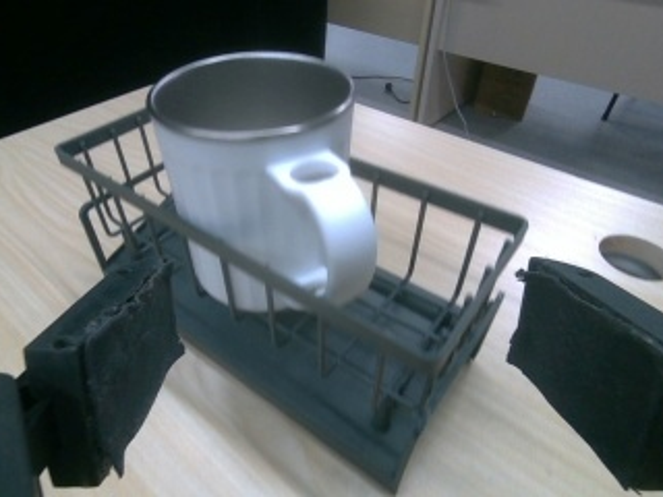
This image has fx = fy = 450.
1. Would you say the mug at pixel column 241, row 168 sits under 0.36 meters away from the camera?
Yes
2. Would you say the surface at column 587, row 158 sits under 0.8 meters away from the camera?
No
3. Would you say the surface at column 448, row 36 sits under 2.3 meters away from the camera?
Yes
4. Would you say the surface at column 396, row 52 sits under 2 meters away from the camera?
No
